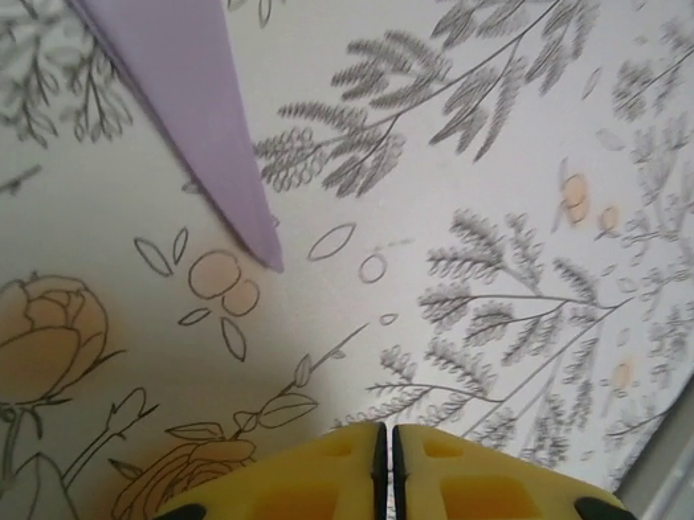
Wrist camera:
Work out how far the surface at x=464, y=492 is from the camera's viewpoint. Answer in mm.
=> 70
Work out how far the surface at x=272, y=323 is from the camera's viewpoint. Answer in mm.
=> 95
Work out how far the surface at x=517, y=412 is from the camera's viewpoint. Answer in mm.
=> 137
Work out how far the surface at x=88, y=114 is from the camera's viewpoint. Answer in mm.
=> 75
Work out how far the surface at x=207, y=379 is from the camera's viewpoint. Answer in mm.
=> 90
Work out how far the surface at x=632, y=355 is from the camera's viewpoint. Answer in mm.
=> 167
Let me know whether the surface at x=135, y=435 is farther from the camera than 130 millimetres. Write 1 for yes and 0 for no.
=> 0
